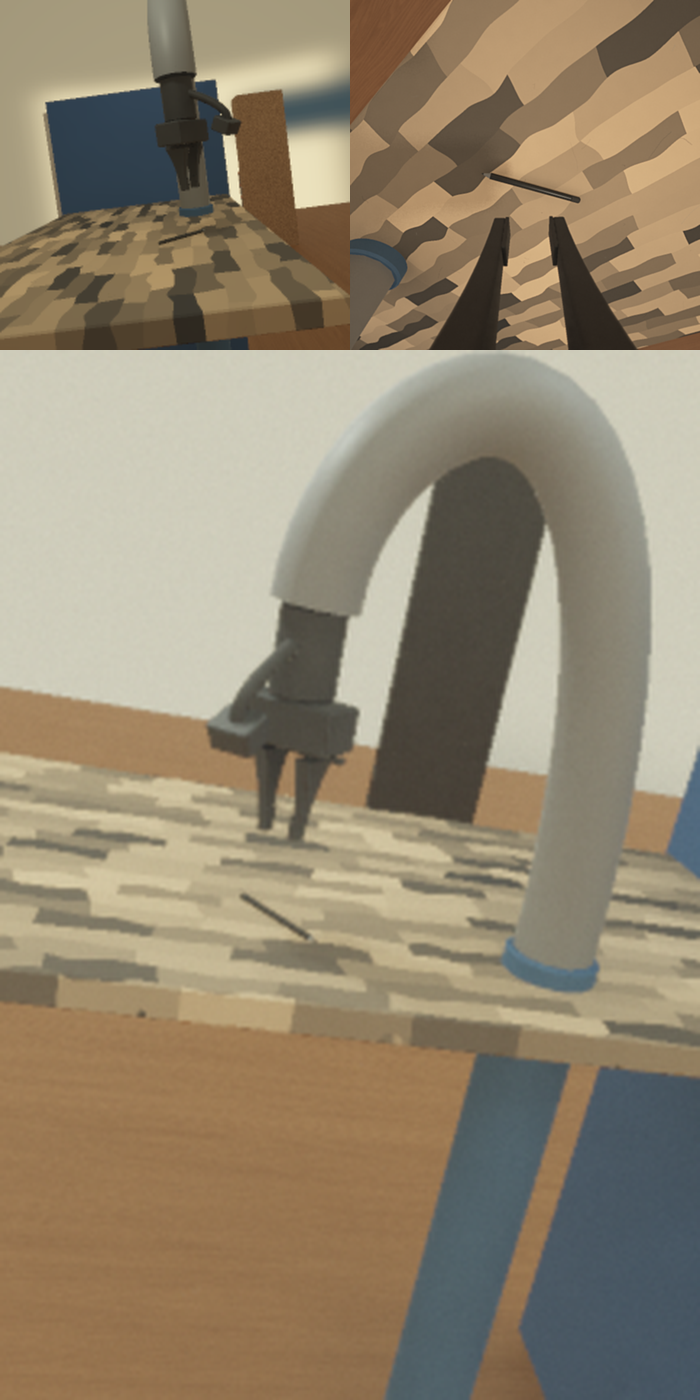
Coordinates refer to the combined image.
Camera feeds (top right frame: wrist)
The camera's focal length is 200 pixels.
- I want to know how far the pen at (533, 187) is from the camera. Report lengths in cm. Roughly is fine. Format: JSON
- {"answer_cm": 21}
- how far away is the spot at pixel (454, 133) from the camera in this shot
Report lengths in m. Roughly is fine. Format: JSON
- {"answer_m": 0.19}
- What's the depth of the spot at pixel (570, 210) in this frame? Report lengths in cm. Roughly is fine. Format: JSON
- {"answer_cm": 23}
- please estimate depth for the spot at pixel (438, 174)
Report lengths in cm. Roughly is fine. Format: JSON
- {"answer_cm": 21}
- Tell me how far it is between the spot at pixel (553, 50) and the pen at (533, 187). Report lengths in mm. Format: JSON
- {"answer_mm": 123}
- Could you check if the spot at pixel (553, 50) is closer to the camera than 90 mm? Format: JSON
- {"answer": false}
